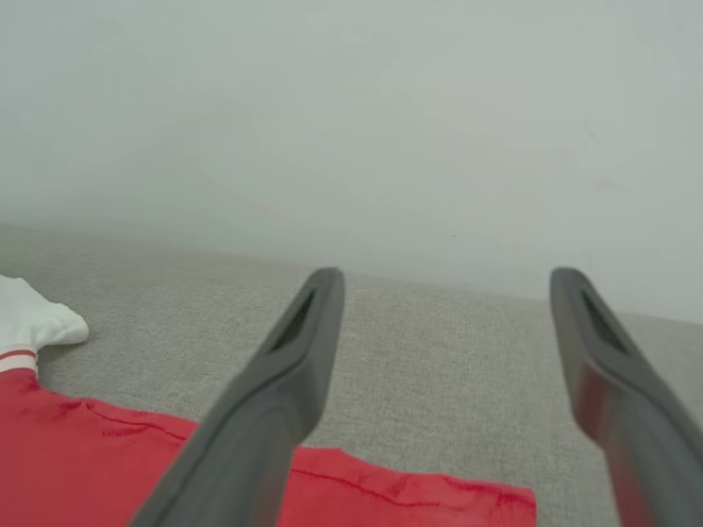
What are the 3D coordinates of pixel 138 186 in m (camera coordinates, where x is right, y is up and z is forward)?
(-0.275, 0.102, 0.736)

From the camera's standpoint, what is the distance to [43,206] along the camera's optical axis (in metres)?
0.803

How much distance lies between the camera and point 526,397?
324 mm

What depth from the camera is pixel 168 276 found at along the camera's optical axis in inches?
18.42

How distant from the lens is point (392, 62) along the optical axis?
568 millimetres

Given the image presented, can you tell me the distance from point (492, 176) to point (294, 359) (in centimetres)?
53.9

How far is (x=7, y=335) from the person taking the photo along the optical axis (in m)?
0.357

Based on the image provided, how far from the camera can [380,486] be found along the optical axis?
10.33 inches

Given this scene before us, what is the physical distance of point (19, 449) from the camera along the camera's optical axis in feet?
0.952

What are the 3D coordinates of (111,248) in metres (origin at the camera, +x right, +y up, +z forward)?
(-0.221, 0.015, 0.528)

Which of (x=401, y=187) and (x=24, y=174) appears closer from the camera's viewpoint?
(x=401, y=187)

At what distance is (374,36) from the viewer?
56.4cm

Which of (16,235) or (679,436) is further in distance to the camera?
(16,235)

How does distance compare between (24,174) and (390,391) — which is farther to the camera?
(24,174)

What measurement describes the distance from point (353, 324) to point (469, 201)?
0.898ft

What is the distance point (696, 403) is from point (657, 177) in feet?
0.980

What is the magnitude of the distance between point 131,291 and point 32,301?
2.58 inches
